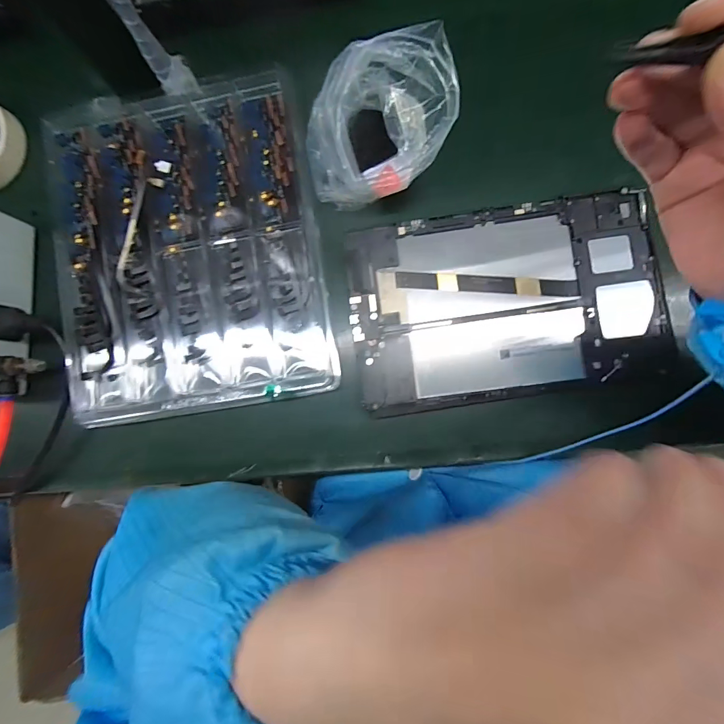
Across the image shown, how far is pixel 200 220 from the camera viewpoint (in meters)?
0.319

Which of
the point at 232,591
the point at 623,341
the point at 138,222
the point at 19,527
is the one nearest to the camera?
the point at 232,591

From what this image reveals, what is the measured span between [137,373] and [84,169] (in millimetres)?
185

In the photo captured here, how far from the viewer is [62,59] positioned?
0.366m

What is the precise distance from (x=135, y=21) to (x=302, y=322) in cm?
25.4

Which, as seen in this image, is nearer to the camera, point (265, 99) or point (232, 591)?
point (232, 591)

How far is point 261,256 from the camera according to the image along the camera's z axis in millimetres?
314

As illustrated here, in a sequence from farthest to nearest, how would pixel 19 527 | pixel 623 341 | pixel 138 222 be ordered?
1. pixel 19 527
2. pixel 138 222
3. pixel 623 341

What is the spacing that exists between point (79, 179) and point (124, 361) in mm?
165

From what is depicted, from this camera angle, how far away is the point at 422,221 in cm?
30.6

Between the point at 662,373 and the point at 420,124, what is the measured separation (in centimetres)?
27.4

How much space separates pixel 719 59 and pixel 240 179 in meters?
0.304

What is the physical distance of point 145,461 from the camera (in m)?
0.330

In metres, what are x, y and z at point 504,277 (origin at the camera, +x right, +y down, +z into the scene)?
(0.114, -0.068, 0.299)

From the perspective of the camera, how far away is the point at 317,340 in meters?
0.310

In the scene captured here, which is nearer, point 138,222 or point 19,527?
point 138,222

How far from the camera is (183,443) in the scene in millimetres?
328

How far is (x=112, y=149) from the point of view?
32.5cm

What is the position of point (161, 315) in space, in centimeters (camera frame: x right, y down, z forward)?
(-17.0, -4.0, 31.5)

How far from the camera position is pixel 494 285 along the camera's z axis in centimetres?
30.0

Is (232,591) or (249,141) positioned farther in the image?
(249,141)

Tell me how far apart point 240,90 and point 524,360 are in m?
0.330

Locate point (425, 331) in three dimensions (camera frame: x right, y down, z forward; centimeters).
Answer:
(5.1, -2.5, 30.3)
